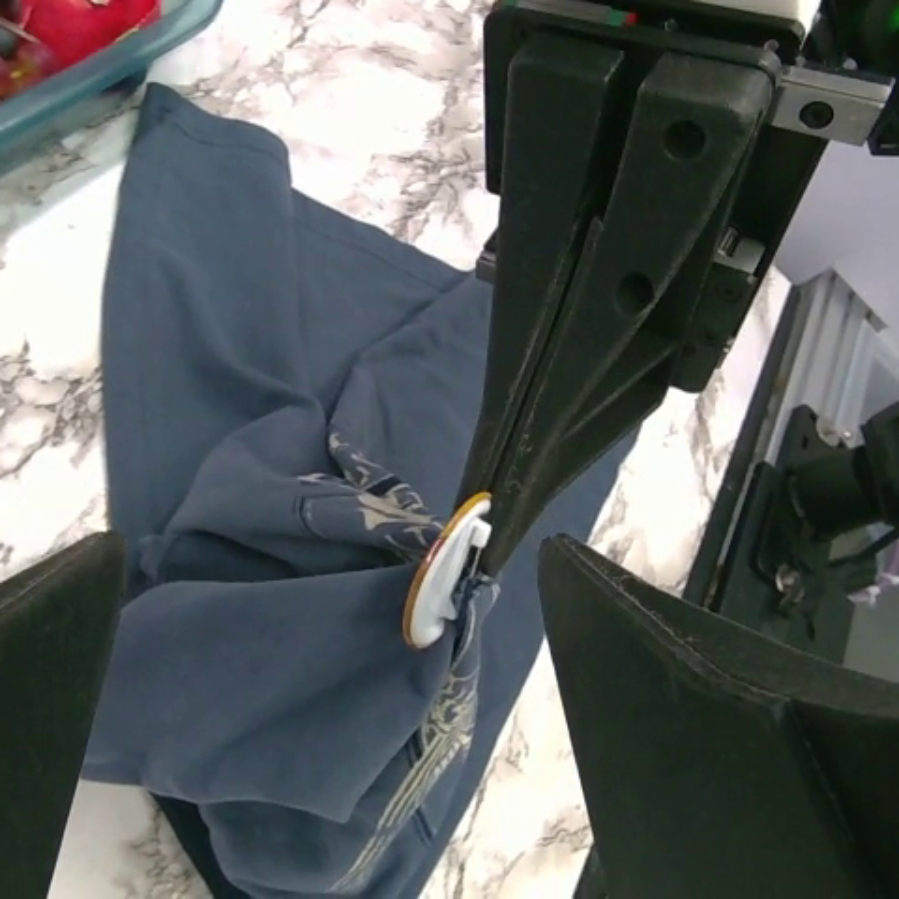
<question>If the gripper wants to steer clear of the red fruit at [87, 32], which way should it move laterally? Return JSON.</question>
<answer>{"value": "right"}</answer>
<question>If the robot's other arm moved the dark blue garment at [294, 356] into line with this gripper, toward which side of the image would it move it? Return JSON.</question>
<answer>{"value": "right"}</answer>
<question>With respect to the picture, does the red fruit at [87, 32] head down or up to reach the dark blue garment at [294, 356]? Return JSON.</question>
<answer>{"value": "down"}</answer>
